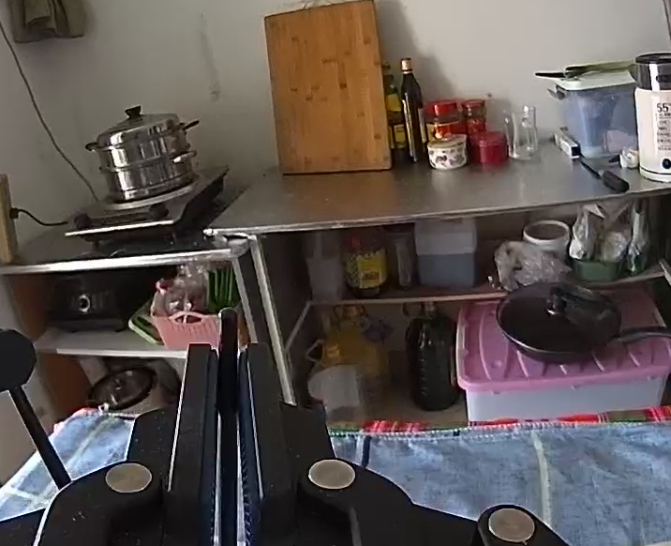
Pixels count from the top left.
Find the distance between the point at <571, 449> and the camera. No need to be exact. 0.49 metres
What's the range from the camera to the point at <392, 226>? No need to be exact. 1.53 metres
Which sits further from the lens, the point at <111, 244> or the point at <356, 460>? the point at <111, 244>
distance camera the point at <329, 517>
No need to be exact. 0.08 metres
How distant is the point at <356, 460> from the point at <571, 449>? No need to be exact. 0.21 metres
